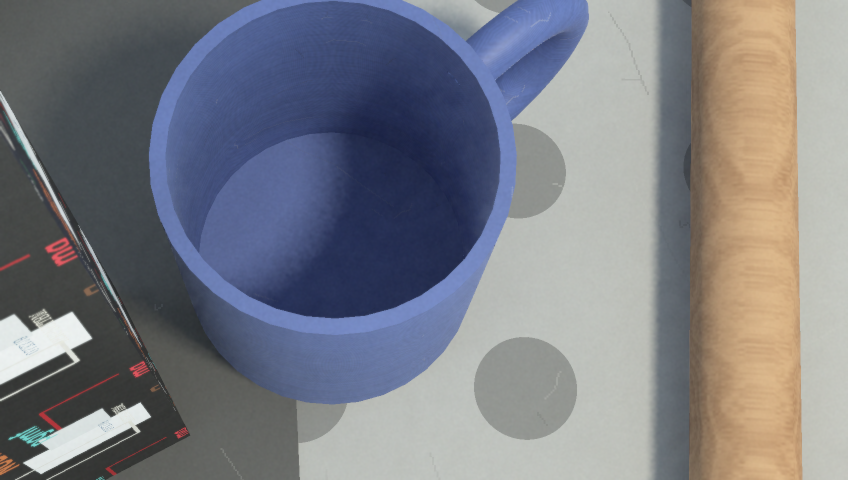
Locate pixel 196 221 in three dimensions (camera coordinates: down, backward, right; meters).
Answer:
(-0.004, -0.328, -0.051)

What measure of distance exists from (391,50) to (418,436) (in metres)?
0.093

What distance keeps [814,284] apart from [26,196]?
0.242 meters

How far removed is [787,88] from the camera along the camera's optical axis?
34.0 centimetres

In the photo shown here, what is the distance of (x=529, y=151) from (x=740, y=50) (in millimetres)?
55

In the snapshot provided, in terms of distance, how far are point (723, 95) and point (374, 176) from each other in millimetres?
84

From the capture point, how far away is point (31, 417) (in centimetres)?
24.0

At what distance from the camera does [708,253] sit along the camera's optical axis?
0.331 metres

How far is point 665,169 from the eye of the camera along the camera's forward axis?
358 mm

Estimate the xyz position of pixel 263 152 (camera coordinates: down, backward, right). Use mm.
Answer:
(-21, -347, -38)

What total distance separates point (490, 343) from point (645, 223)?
0.159ft

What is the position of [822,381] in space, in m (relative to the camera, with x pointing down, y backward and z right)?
(0.033, -0.346, 0.094)

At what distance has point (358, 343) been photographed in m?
0.270

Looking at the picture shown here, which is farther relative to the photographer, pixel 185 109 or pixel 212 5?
pixel 212 5

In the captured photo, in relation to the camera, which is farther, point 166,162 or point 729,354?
point 729,354

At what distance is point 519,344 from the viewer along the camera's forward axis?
1.127 ft

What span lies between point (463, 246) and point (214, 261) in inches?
2.28

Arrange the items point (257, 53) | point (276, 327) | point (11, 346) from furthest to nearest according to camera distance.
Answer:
point (257, 53) → point (276, 327) → point (11, 346)

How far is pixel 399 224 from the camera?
344mm

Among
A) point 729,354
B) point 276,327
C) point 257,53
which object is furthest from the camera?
point 729,354

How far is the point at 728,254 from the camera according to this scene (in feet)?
1.076

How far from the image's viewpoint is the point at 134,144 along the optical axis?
1.146 ft
